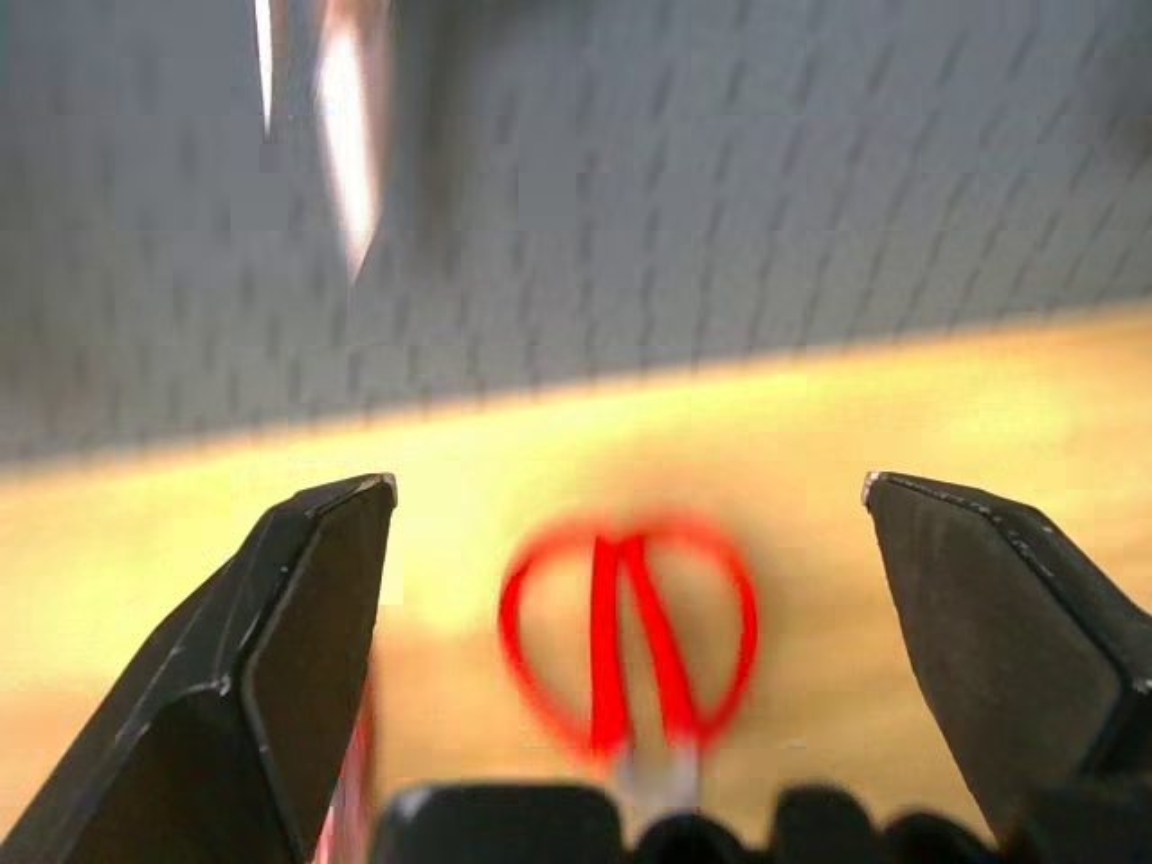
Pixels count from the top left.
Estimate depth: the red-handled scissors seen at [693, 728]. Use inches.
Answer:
Approximately 8.7 in.
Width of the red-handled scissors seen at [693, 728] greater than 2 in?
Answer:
Yes.
